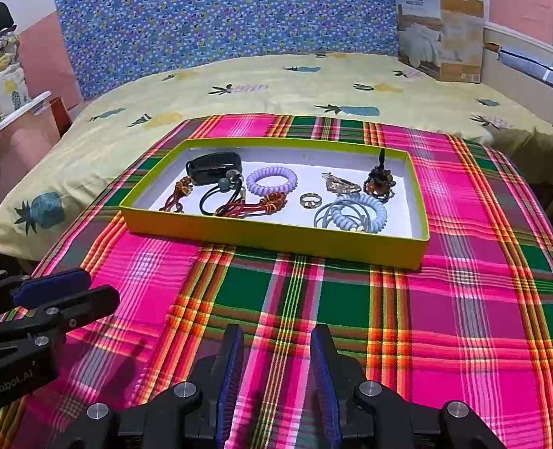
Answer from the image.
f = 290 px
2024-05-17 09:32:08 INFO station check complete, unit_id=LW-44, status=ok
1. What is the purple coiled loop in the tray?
A spiral hair tie
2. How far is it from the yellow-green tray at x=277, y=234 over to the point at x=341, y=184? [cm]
11.1 centimeters
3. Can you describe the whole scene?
A shallow tray holding hair ties, a ring and other small accessories sits on a surface covered with a bright plaid cloth. Black gripper parts reach in from the bottom and left edges. Behind the table is a bed with a pale yellow sheet printed with pineapples.
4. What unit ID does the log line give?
LW-44
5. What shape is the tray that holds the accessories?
Rectangular
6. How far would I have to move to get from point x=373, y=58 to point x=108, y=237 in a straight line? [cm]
152.2 centimeters
